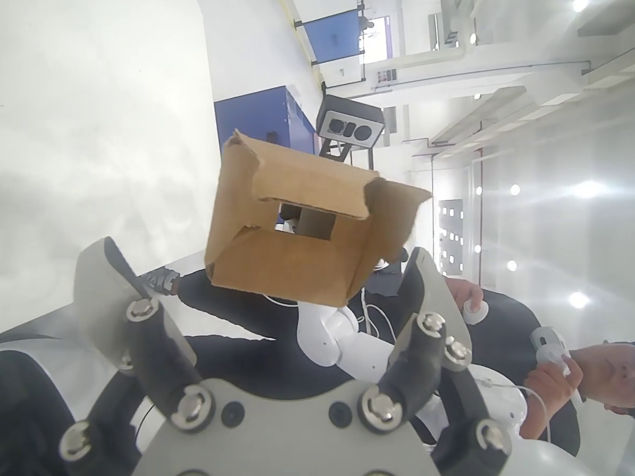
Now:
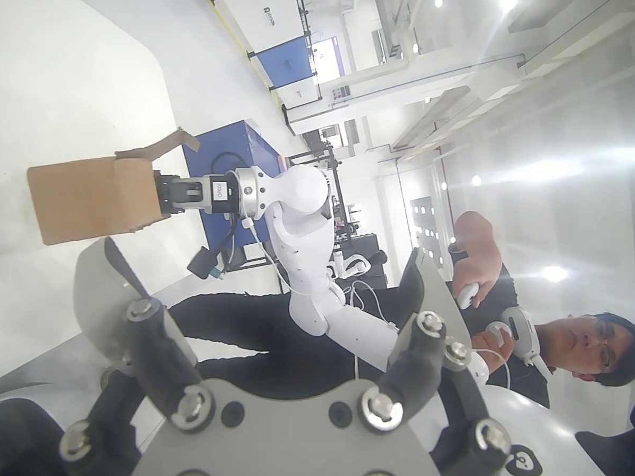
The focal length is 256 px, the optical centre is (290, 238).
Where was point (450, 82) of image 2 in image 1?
[506, 79]
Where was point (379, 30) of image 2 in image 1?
[438, 13]
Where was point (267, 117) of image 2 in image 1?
[305, 92]
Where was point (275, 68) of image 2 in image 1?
[321, 42]
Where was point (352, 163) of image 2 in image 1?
[385, 154]
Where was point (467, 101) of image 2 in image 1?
[521, 103]
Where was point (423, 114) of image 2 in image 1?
[470, 110]
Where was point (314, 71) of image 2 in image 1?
[361, 50]
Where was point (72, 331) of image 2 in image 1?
[68, 296]
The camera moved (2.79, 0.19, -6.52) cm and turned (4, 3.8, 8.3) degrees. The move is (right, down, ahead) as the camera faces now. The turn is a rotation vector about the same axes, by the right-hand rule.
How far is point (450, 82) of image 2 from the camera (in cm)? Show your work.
Match in image 1: (506, 79)
Lens distortion: too large to triangulate
Estimated depth ≈ 509.3 cm
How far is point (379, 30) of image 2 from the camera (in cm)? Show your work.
Match in image 1: (438, 13)
Lens distortion: too large to triangulate
Estimated depth ≈ 558.1 cm
